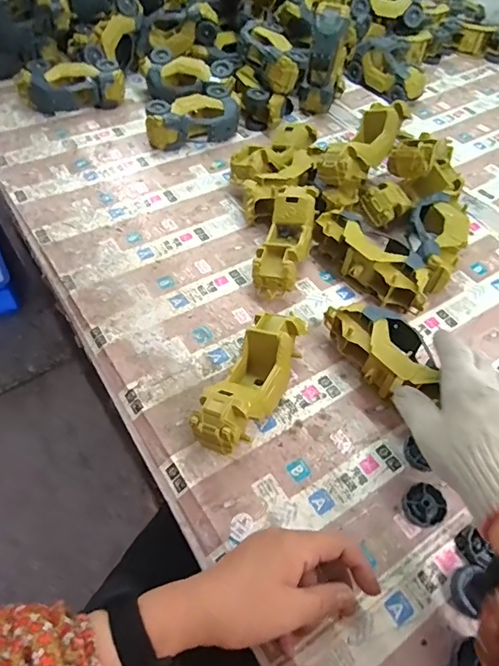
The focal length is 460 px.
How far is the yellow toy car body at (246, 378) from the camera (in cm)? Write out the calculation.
Edge pixels: (296, 316), (206, 447)
Real span: about 16.2 cm
Span in the image = sqrt((296 - 206)^2 + (447 - 316)^2) = 159 px
Depth = focal length * real span / span in the image = 460 * 16.2 / 159 = 46.9 cm
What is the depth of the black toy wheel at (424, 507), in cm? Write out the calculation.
Edge pixels: (401, 505), (447, 505)
Real span: about 4.3 cm
Span in the image = 447 - 401 = 46 px
Depth = focal length * real span / span in the image = 460 * 4.3 / 46 = 43.0 cm
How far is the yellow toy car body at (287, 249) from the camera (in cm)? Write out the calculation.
Edge pixels: (306, 186), (267, 296)
Real span: about 15.0 cm
Span in the image = sqrt((306 - 267)^2 + (296 - 186)^2) = 117 px
Depth = focal length * real span / span in the image = 460 * 15.0 / 117 = 59.0 cm
